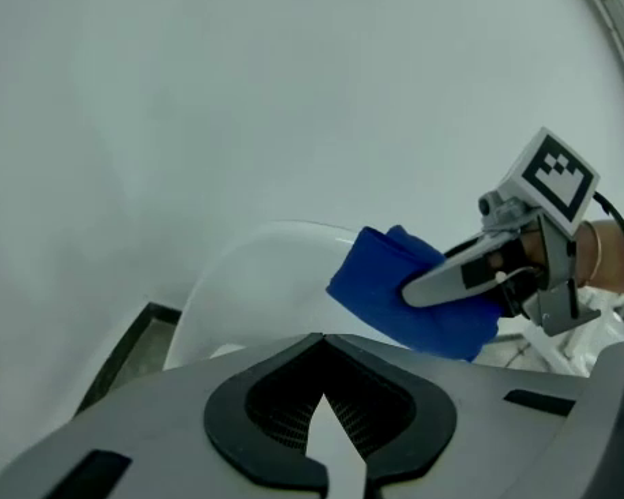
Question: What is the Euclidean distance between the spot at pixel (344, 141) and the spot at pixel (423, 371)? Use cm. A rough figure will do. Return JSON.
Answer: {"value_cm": 58}

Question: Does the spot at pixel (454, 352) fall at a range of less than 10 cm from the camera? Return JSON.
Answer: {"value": false}

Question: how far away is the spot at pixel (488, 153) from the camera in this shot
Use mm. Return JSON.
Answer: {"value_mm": 553}

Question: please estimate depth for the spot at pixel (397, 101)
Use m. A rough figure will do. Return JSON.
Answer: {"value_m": 0.48}

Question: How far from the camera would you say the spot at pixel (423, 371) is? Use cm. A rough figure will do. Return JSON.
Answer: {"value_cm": 7}

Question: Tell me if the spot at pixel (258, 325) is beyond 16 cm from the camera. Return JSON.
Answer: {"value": true}

